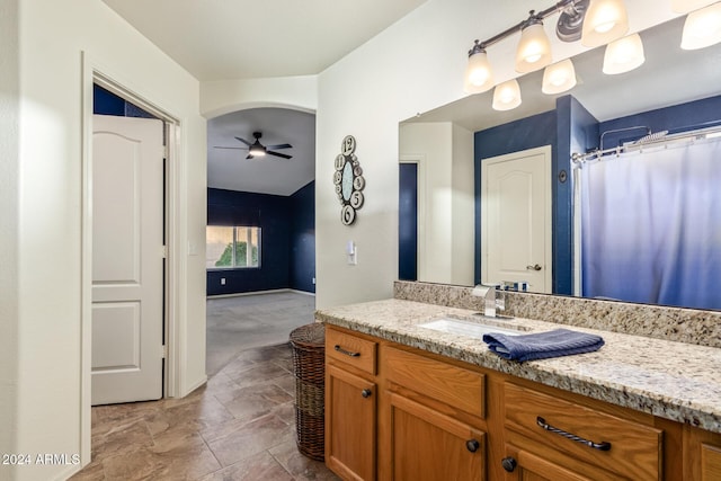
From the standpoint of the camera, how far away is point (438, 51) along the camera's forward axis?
1830 millimetres

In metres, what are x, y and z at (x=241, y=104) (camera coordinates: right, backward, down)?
(-1.00, -2.82, -1.15)

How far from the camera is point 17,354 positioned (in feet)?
4.83

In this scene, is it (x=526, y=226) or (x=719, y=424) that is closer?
(x=719, y=424)

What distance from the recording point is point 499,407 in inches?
38.7

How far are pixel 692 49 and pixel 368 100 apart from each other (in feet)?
5.21

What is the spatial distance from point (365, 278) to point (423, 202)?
676mm

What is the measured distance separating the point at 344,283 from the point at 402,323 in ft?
3.70

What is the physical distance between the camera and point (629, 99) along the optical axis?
3.98 ft

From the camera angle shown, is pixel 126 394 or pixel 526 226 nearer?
pixel 526 226

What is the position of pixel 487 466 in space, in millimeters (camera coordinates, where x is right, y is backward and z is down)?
(384, -1011, 686)

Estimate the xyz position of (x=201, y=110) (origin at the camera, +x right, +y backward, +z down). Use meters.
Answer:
(-1.35, -2.83, -1.10)

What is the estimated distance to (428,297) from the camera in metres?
1.84

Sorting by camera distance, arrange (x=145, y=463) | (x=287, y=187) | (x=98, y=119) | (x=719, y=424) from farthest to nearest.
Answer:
(x=287, y=187)
(x=98, y=119)
(x=145, y=463)
(x=719, y=424)

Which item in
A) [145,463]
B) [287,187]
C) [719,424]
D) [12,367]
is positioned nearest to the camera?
[719,424]

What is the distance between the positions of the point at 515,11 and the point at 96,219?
9.53 ft

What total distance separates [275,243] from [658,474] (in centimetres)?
849

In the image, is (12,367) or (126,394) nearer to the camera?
(12,367)

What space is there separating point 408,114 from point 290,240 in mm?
7367

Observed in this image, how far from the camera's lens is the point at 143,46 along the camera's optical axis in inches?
87.8

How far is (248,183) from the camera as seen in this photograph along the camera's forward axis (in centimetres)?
772

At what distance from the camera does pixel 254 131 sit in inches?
212

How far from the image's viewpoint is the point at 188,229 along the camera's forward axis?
268 centimetres
